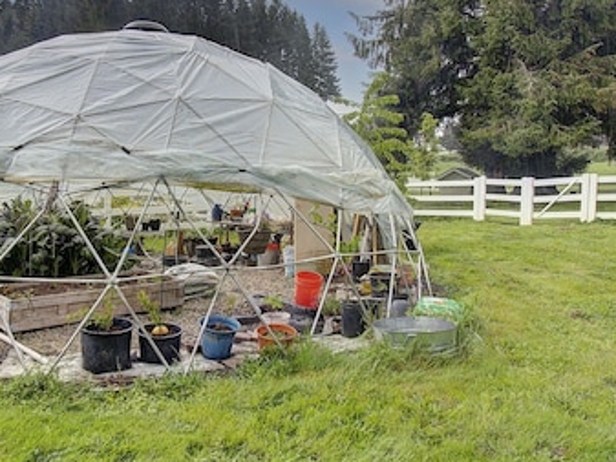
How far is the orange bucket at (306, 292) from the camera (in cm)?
648.4
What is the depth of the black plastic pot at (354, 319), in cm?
559.4
